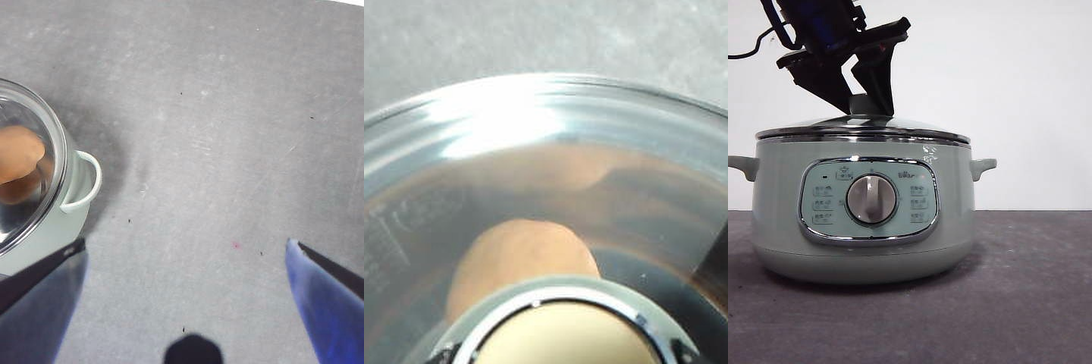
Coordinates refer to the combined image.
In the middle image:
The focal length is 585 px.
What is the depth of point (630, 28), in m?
0.399
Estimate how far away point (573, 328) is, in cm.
11.1
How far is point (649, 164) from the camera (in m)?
0.206
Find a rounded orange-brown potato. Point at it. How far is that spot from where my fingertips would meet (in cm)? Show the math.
Where the fingertips would meet: pixel (564, 361), depth ≈ 13.3 cm
Rounded orange-brown potato: pixel (524, 265), depth ≈ 18.7 cm
Forward = object depth - fingertip depth = 18.7 - 13.3 = 5.4 cm
Right of the fingertips ≈ -1.3 cm
Down from the fingertips ≈ -2.0 cm
Total distance = sqrt(forward^2 + right^2 + down^2) = sqrt(5.4^2 + (-1.3)^2 + (-2.0)^2) = 5.9 cm
